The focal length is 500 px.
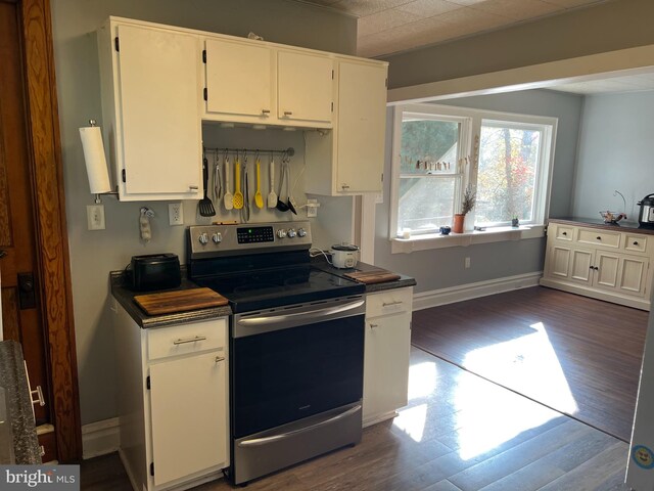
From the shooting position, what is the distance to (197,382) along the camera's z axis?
6.80ft

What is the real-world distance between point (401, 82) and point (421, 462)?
2.74 metres

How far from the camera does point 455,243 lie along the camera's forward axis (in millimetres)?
5098

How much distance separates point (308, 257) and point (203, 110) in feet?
3.39

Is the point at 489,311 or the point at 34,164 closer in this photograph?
the point at 34,164

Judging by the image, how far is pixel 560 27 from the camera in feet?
9.26

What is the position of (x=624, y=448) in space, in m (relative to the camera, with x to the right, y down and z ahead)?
(1.57, 1.07, 2.61)

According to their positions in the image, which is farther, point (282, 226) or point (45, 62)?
point (282, 226)

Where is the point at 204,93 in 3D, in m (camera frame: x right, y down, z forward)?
(-0.55, -0.68, 2.23)

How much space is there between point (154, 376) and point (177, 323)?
23 centimetres

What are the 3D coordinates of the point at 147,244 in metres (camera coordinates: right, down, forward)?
(-0.89, 0.00, 2.47)

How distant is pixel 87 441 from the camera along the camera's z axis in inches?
96.3

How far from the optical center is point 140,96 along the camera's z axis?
6.84 feet

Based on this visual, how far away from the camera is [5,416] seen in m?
1.07

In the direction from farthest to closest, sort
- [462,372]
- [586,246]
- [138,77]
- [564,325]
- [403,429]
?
1. [586,246]
2. [564,325]
3. [462,372]
4. [403,429]
5. [138,77]

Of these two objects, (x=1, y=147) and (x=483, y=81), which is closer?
(x=1, y=147)

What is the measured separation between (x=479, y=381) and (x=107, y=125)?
9.00 ft

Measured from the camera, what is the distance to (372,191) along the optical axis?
2836mm

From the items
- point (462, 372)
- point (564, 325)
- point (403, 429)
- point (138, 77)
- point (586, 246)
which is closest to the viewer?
point (138, 77)

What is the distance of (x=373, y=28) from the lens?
10.6 ft

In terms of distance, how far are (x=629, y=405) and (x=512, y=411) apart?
0.76 m

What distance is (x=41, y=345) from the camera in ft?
7.64

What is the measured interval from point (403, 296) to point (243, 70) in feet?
4.59
